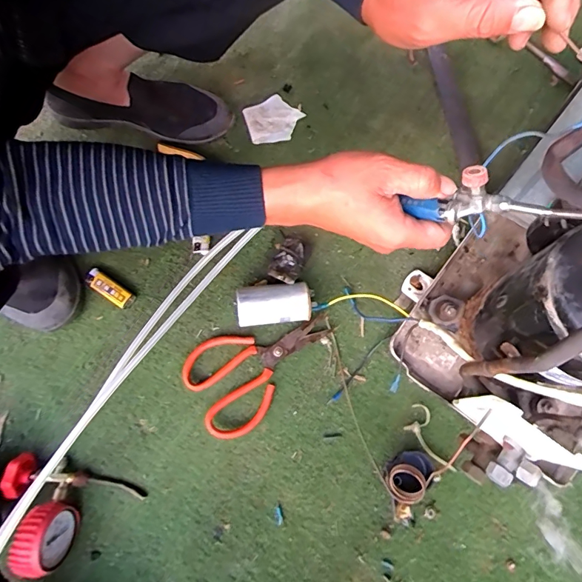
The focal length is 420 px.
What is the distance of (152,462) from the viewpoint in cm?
53.7

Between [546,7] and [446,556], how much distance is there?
54.4 cm

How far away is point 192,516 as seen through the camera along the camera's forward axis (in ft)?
1.703

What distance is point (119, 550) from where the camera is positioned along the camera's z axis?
522 mm

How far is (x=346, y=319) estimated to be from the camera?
57.8 cm

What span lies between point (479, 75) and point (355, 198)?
53.6cm

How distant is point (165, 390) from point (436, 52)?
0.657 metres

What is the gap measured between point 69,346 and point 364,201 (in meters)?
0.465

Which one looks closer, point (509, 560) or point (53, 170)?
point (53, 170)

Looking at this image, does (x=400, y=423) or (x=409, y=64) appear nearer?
(x=400, y=423)

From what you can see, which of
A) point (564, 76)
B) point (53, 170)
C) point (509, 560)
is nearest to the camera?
point (53, 170)

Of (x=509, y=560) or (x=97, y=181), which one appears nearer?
(x=97, y=181)

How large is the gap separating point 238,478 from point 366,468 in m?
0.156

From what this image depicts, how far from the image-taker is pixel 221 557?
1.646 feet

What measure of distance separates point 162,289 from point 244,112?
32.3cm

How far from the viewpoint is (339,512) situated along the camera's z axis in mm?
515

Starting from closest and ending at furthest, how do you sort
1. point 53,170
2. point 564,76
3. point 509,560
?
point 53,170, point 509,560, point 564,76

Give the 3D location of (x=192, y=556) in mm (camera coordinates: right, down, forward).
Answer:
(-108, 295, 505)

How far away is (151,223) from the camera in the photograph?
0.342 meters

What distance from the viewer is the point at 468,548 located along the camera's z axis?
49.5cm

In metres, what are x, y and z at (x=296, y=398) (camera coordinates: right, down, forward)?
(0.010, 0.135, 0.547)

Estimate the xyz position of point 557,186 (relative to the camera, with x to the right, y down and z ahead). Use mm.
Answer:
(149, -58, 216)

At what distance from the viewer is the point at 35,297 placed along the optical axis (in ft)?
1.902
